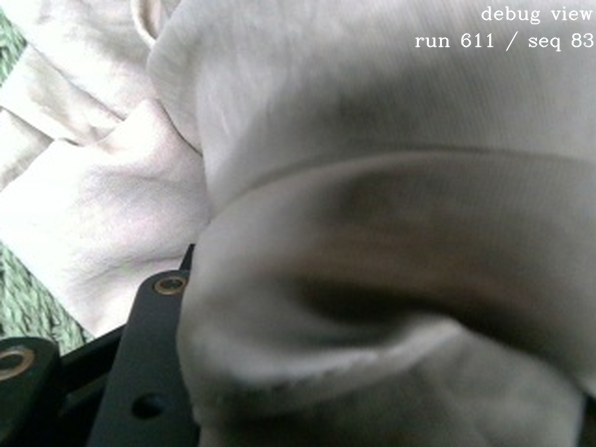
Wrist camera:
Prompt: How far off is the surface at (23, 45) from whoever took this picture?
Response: About 12.1 cm

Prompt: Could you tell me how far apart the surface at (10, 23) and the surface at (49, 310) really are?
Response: About 9.3 cm

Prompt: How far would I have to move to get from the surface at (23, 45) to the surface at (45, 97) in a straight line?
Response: About 2.2 cm

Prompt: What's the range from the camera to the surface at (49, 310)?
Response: About 13.1 cm

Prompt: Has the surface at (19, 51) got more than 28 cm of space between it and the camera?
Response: No

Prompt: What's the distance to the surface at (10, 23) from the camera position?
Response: About 12.4 cm

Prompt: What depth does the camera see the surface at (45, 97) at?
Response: About 11.6 cm

